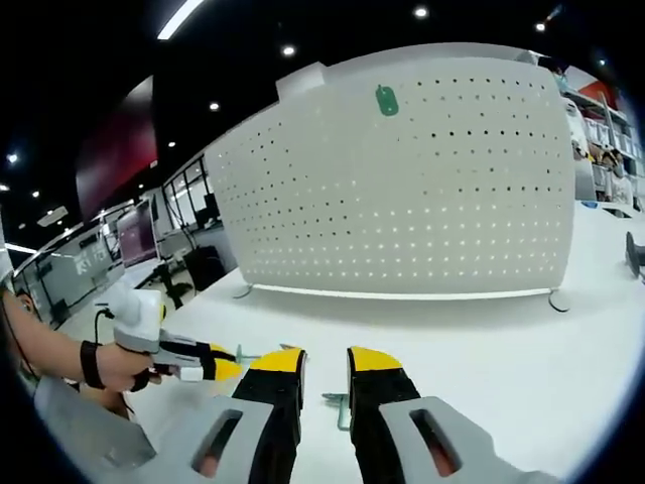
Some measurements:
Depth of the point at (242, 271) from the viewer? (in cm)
52.6
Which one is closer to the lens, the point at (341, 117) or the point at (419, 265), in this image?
point at (341, 117)
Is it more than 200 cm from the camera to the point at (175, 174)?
Yes.
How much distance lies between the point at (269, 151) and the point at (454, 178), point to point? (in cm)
30.3
